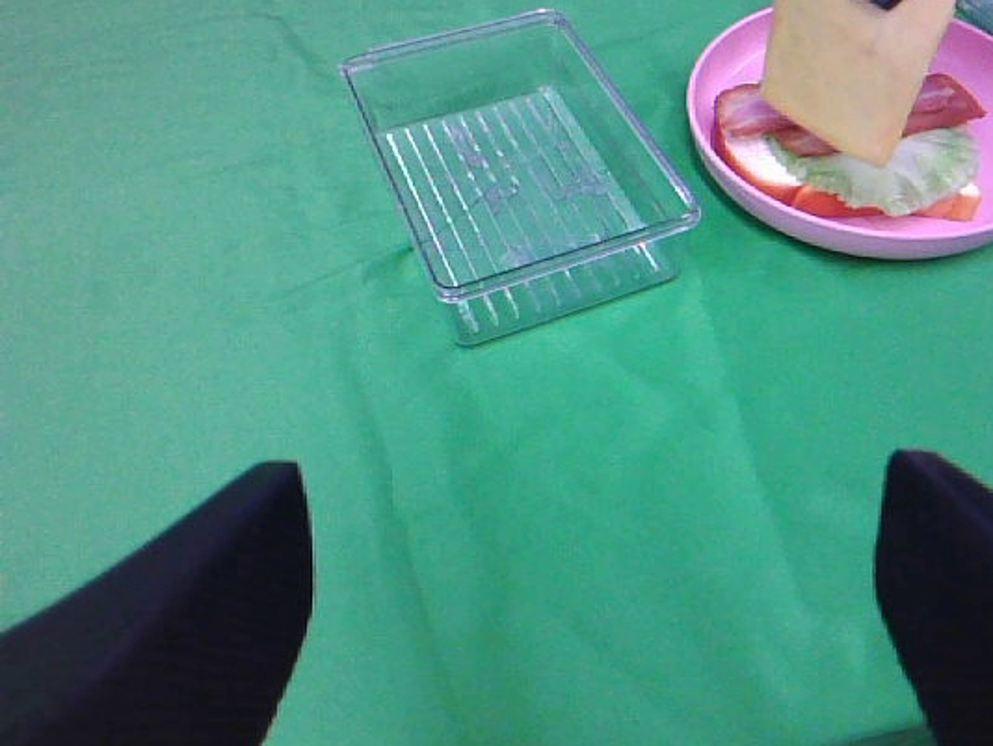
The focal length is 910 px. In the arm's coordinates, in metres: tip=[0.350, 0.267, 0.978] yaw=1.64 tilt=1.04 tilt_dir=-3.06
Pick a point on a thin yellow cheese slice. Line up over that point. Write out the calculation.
Thin yellow cheese slice: at (848, 60)
Going straight down, the gripper lands: below the picture
Gap right in the picture ≈ 0.123 m
Gap up in the picture ≈ 0.301 m
Picture right, in the arm's axes = (cos(yaw), sin(yaw)) = (cos(1.64), sin(1.64)) = (-0.069, 0.998)
Picture up, in the arm's axes = (-sin(yaw), cos(yaw)) = (-0.998, -0.069)
Move = gap right × picture right + gap up × picture up = 0.123 × (-0.069, 0.998) + 0.301 × (-0.998, -0.069) = (-0.309, 0.102) m
Goal = tip + move = (0.350, 0.267) + (-0.309, 0.102) = (0.041, 0.369) m
Distance to move = √((-0.309)² + 0.102²) = 0.325 m
Lined up to begin with (within 0.02 m)? 0.325 ≥ 0.02, so no
